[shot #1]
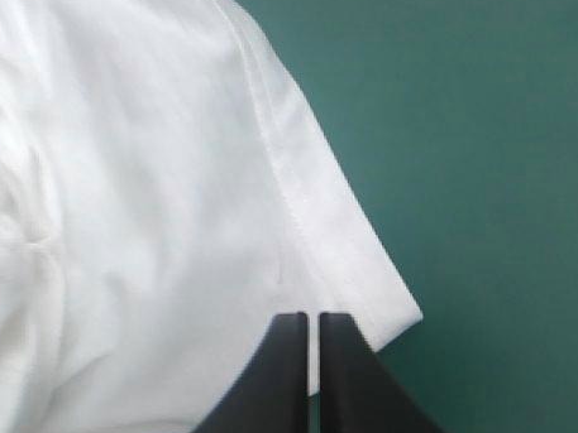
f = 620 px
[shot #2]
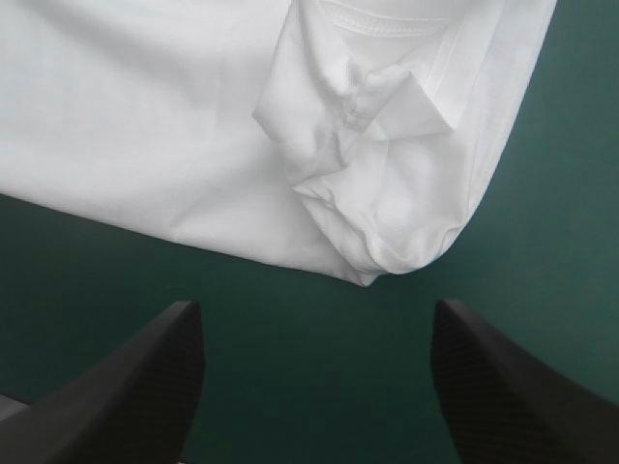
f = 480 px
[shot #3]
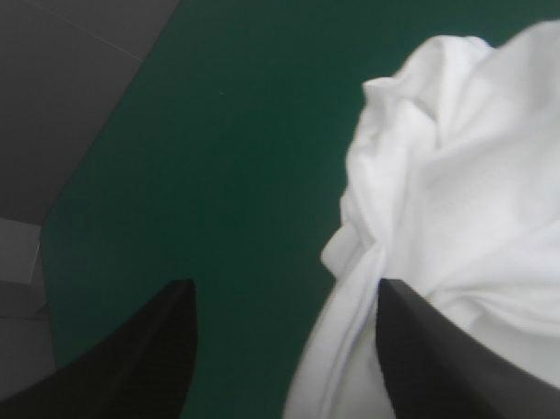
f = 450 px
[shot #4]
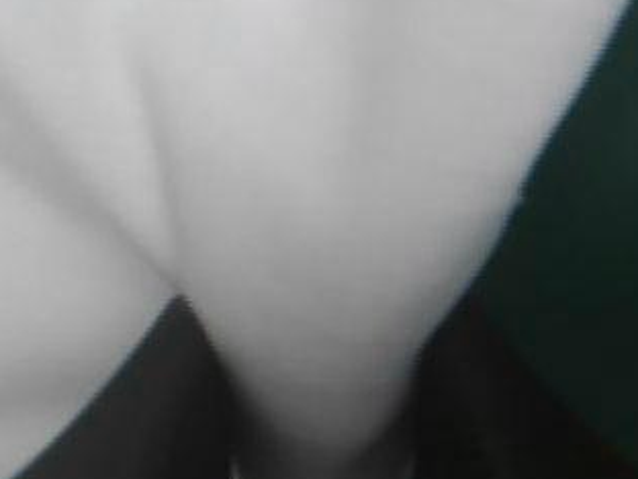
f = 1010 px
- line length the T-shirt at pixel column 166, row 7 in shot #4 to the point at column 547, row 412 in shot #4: 68 mm
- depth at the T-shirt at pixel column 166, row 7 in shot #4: 125 mm
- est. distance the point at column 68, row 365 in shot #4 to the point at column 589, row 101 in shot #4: 79 mm
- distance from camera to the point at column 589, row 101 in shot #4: 116 mm
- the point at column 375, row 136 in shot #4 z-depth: 118 mm
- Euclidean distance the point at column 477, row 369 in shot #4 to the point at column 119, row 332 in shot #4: 59 mm
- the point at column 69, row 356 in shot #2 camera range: 277 mm
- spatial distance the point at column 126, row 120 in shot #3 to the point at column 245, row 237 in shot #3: 264 mm
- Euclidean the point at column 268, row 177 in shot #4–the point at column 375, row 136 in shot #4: 13 mm
